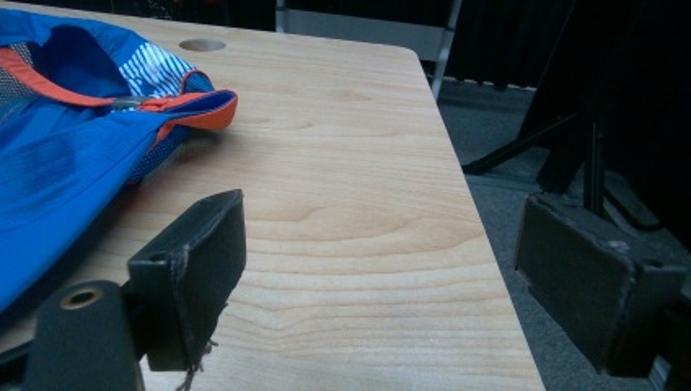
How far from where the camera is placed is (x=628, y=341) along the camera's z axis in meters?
0.065

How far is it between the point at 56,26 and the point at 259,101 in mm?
139

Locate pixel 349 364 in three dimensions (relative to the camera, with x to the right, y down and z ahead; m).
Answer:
(0.002, 0.061, 0.128)

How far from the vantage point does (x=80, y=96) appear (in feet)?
0.736

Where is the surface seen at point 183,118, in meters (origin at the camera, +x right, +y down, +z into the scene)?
(-0.083, -0.040, 0.182)

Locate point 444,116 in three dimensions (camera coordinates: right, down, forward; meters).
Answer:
(0.485, -0.384, 1.728)

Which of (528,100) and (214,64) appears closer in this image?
(214,64)

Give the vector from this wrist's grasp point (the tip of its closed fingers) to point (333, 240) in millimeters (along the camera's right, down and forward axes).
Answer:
(-15, 16, 64)

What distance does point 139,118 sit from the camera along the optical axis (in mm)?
171

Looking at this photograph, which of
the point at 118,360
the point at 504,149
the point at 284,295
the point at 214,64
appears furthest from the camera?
the point at 504,149

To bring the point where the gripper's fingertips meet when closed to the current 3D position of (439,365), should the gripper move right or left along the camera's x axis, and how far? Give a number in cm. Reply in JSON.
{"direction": "right", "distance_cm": 2.6}

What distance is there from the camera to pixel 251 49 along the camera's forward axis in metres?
0.399

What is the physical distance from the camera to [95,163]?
0.157 m

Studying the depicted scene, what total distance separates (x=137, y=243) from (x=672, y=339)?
0.182 metres

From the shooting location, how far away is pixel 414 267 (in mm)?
168

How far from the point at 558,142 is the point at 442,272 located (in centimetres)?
127.9

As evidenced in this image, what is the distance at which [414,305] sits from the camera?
151mm

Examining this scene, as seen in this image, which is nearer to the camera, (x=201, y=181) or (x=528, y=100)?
(x=201, y=181)

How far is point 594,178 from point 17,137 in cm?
130.6

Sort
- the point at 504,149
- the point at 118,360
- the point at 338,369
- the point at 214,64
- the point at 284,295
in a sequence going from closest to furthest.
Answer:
the point at 118,360 < the point at 338,369 < the point at 284,295 < the point at 214,64 < the point at 504,149

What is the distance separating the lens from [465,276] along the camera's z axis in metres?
0.167

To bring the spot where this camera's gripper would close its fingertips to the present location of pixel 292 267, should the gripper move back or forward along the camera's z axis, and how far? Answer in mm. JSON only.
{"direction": "forward", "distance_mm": 48}

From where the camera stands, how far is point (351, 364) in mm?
128

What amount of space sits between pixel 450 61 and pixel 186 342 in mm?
2232

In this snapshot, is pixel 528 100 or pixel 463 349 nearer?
pixel 463 349

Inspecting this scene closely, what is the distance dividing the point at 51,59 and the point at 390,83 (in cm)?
27.4

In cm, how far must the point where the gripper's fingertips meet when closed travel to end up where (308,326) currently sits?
5.7
